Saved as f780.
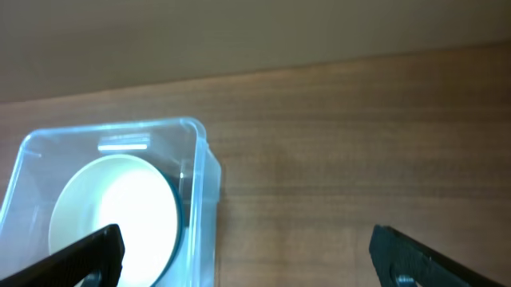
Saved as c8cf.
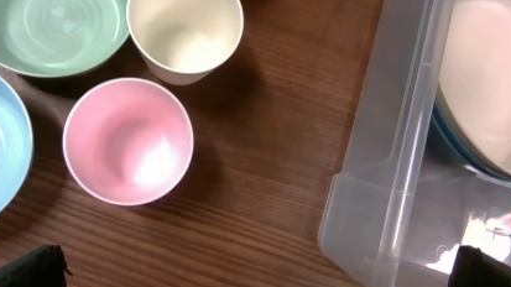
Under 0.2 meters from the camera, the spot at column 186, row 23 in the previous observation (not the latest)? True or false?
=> false
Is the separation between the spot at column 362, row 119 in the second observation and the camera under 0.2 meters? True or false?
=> false
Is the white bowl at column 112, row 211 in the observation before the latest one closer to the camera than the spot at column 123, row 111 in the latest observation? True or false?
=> false
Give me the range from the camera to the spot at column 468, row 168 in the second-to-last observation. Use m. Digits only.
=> 0.374
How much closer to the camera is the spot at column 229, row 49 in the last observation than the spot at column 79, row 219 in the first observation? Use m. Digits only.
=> 0.125
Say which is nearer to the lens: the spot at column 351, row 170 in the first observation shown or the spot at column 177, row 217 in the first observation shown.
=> spot at column 177, row 217 in the first observation shown
